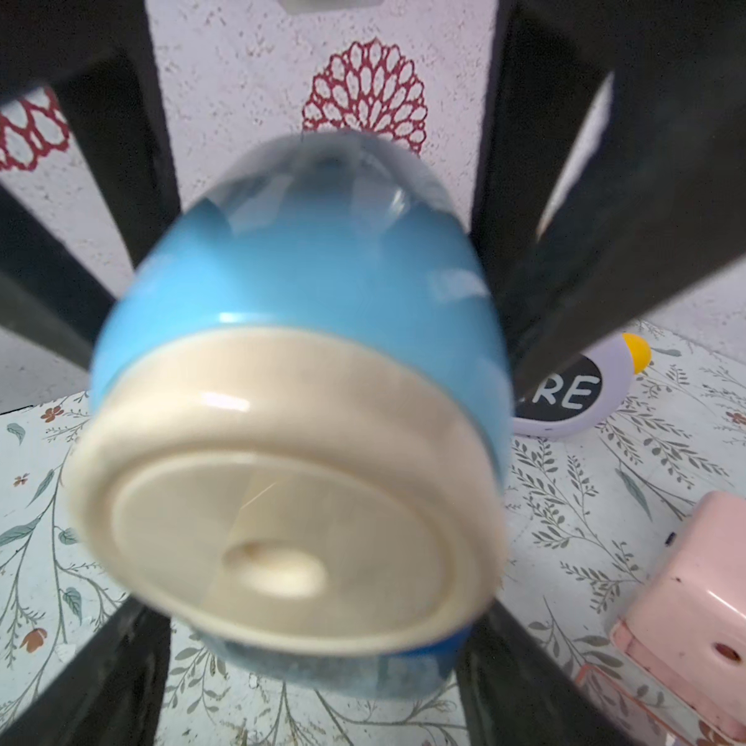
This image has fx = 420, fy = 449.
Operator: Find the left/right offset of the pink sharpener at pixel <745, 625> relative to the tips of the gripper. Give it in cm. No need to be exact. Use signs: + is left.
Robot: -16
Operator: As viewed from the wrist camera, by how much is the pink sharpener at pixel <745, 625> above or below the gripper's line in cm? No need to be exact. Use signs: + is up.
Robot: -6
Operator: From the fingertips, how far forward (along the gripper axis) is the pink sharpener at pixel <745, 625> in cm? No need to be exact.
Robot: 3
